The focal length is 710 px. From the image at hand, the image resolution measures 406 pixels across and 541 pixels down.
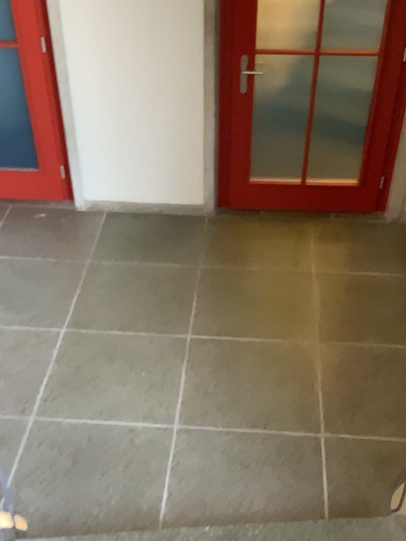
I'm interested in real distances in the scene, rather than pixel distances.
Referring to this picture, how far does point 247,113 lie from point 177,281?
1.18 m

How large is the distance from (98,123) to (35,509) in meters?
2.62

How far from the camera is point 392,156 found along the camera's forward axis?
4724 millimetres

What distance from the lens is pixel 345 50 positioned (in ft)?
14.4

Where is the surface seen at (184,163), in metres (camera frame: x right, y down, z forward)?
(-0.13, -0.72, 4.84)

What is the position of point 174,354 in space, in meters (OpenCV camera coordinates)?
(-0.16, 0.46, 3.88)

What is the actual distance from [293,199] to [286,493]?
2.36m

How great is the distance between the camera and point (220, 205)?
496 cm

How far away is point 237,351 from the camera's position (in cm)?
389

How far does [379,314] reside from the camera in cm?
414

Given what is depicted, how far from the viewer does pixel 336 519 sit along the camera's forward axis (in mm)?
3029

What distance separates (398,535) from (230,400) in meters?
1.12

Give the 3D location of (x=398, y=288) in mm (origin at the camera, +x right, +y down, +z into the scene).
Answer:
(1205, 110, 4367)

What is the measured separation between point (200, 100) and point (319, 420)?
2.21 meters

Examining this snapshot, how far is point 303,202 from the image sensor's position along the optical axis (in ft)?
16.3

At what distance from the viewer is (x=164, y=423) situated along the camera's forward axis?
3485 millimetres

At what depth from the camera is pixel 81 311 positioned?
418cm
